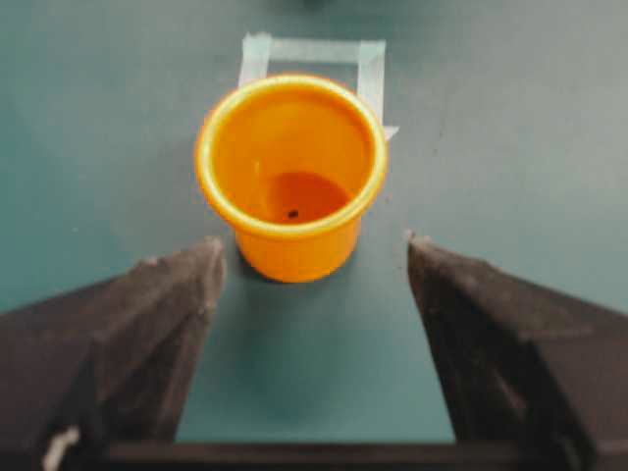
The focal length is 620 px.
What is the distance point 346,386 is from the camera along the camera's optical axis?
221 mm

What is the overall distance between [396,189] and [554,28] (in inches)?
4.62

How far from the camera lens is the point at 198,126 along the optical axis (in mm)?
270

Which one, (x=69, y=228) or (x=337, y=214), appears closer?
(x=337, y=214)

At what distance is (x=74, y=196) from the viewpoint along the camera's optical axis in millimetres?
256

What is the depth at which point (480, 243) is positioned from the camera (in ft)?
0.800

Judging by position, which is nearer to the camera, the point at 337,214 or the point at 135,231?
the point at 337,214

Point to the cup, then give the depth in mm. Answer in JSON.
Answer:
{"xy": [290, 176], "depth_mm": 250}

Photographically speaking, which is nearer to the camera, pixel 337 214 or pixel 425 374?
pixel 337 214

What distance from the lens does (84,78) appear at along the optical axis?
283mm

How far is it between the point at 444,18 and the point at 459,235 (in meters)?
0.115

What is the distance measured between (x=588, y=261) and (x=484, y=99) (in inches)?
3.29

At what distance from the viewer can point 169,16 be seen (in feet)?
0.981

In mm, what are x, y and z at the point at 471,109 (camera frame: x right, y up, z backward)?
(73, 53, -272)

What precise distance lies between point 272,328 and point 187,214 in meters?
0.059

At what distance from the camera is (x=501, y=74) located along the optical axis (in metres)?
0.280

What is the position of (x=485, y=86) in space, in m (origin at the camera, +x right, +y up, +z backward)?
(0.081, 0.064, -0.277)

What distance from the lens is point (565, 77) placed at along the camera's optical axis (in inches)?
10.98
